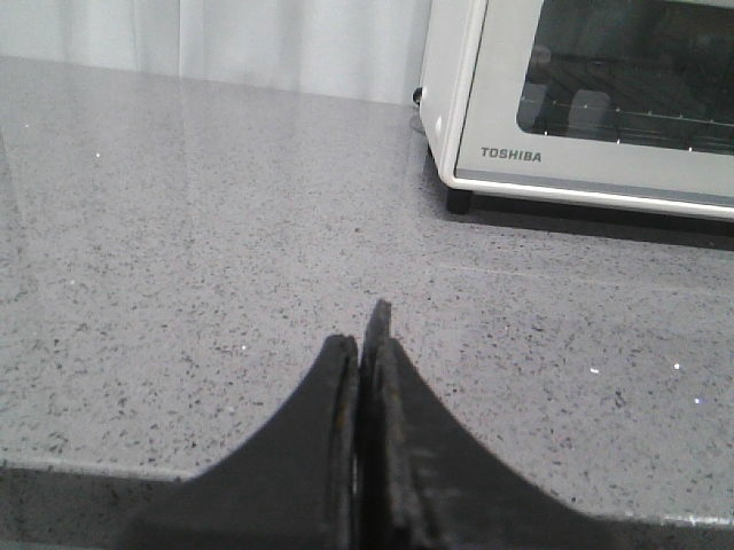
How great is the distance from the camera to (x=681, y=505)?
195 millimetres

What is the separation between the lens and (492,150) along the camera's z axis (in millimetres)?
385

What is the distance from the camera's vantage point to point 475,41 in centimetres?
36.0

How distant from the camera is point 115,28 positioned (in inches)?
28.50

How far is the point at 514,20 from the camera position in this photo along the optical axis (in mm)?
352

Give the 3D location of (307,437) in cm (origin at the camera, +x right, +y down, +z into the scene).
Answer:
(-0.8, 2.5, 7.6)

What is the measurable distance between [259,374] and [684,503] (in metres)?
0.162

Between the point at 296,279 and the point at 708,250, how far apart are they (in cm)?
29.7

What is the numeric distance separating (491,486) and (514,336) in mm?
219

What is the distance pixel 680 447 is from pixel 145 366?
21.4cm

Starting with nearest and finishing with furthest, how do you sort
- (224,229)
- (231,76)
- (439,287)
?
(439,287)
(224,229)
(231,76)

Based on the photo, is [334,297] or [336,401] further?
[334,297]

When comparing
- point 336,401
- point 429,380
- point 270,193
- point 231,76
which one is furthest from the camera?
point 231,76

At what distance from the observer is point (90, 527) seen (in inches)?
7.48

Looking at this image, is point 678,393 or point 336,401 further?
point 678,393

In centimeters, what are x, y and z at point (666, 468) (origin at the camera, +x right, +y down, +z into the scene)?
(11.0, 8.1, 21.0)

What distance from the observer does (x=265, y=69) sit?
0.743 m

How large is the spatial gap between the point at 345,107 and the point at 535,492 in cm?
67.5

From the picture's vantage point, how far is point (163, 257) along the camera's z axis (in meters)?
0.312

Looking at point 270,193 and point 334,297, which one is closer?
point 334,297

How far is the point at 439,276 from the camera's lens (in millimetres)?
326

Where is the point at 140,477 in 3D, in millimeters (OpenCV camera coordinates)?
(-74, 74, 183)

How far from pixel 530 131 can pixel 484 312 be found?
0.148m
